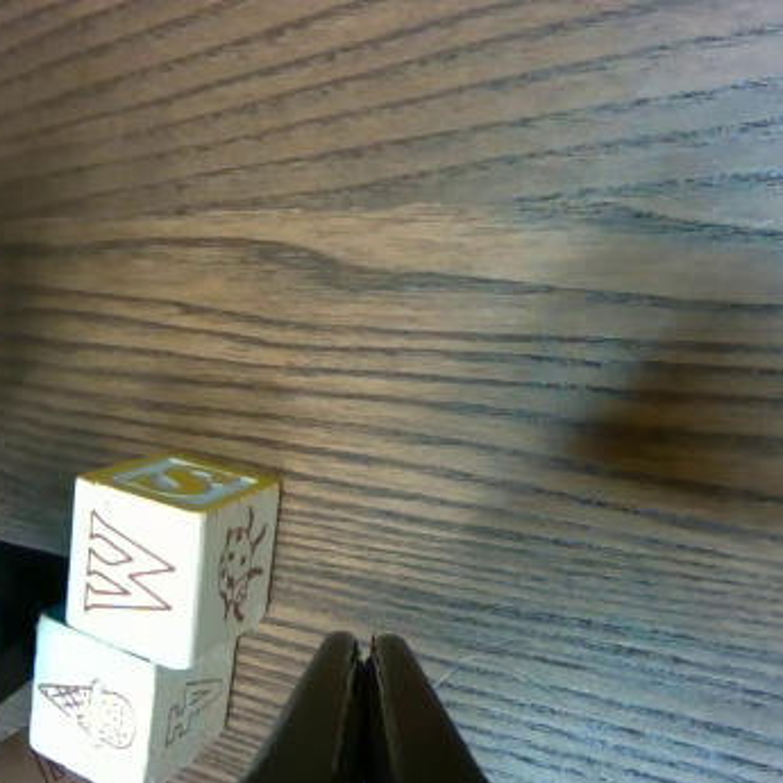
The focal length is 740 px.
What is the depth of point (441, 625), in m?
0.142
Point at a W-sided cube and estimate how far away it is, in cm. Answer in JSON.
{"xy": [173, 534], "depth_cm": 13.0}
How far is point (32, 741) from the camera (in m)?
0.150
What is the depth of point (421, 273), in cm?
13.8
